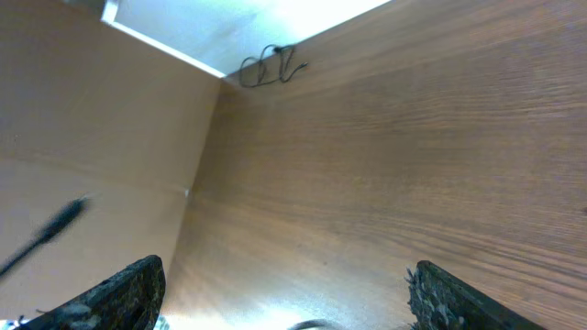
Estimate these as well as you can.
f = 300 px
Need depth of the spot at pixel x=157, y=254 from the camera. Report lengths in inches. 36.8 inches.
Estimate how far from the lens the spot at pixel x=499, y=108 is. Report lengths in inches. 13.5 inches.
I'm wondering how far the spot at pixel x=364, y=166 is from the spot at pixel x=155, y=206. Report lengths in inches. 28.4 inches.
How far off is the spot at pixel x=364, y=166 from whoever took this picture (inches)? 18.5 inches.
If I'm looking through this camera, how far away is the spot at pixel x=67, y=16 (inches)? 31.2 inches.
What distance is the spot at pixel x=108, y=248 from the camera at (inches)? 33.7 inches.
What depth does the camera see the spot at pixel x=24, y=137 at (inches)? 29.3 inches.
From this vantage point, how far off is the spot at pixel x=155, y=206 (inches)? 36.6 inches.
